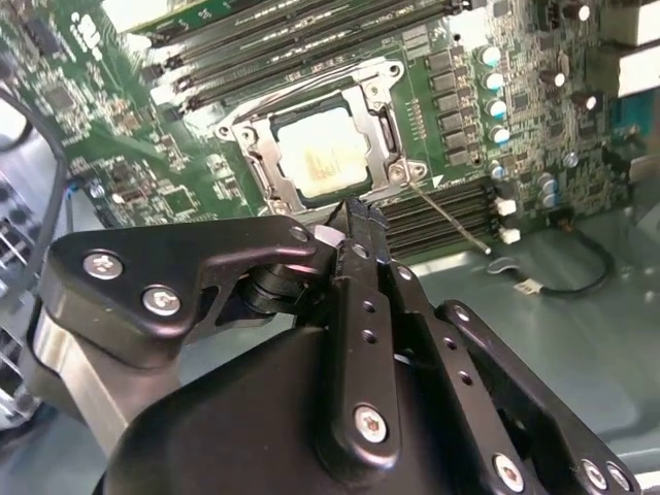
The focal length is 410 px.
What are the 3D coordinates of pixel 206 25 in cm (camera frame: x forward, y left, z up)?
(18.9, 5.6, 10.2)

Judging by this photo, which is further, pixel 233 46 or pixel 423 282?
pixel 423 282

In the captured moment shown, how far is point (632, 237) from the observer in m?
0.199

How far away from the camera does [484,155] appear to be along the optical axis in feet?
0.738

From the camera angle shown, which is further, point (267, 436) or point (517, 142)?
point (517, 142)

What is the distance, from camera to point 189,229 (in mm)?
90

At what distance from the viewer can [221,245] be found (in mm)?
91

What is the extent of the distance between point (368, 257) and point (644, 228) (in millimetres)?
153

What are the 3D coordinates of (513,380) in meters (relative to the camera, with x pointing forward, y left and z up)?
(0.098, -0.044, -0.032)

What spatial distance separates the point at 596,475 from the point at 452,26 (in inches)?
7.34

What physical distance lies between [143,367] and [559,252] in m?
0.232

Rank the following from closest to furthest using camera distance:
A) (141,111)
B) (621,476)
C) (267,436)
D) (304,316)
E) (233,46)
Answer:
(267,436) → (621,476) → (304,316) → (233,46) → (141,111)

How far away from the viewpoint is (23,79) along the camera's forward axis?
20.6 cm

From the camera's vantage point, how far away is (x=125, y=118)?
0.706 ft

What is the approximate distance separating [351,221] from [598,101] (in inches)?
6.34

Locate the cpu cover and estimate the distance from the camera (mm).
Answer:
(391,128), 216 mm

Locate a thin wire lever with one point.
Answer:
[447,216]

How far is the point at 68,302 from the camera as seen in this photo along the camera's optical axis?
64mm

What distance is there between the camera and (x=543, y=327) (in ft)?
0.657
